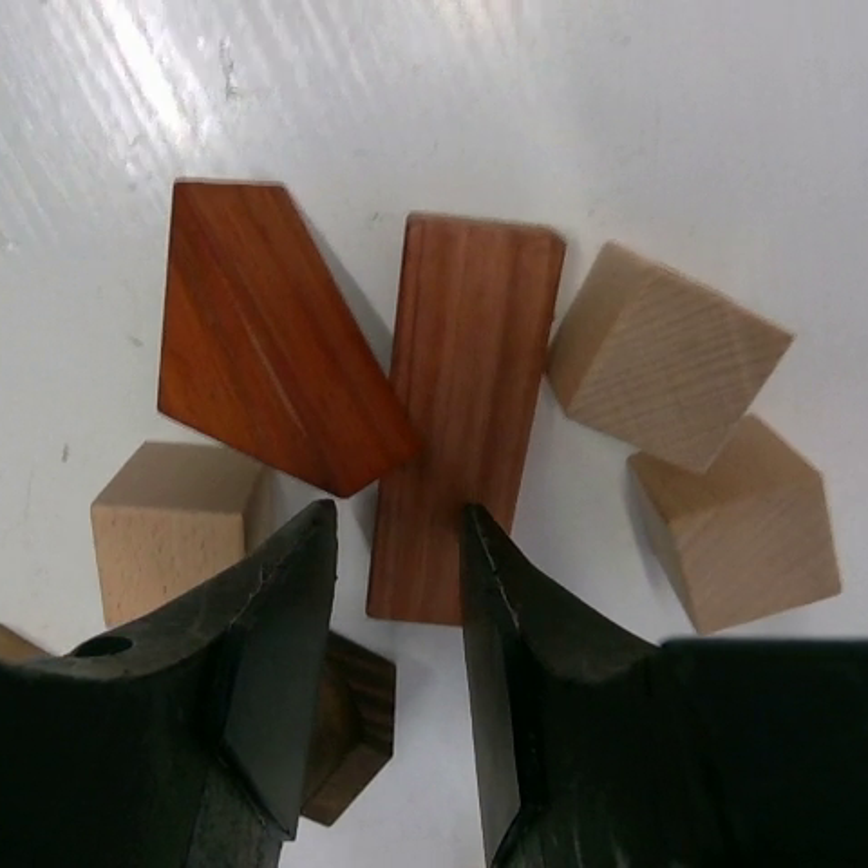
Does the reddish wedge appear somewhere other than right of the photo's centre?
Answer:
Yes
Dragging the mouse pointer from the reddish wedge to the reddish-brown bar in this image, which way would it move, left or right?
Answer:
Right
